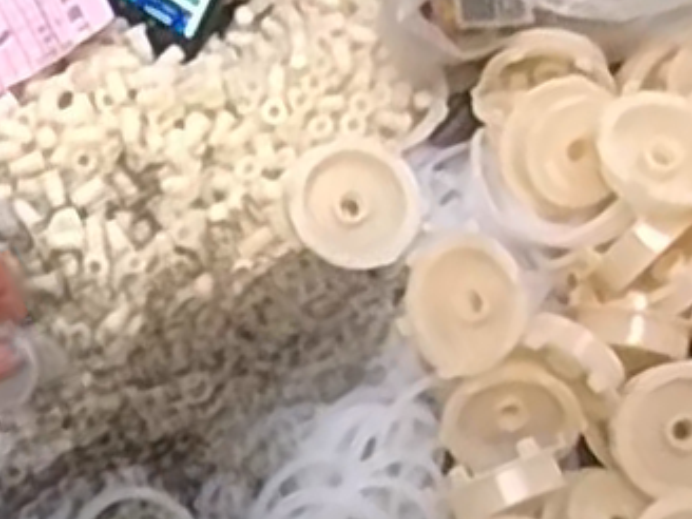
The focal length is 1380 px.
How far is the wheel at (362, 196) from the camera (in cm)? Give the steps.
Edges: (284, 204), (422, 204)
True size ~ 5.6 cm
Size in pixels = 422 - 284 = 138 px
Distance = focal length * true size / size in pixels = 1380 * 5.6 / 138 = 56.0 cm
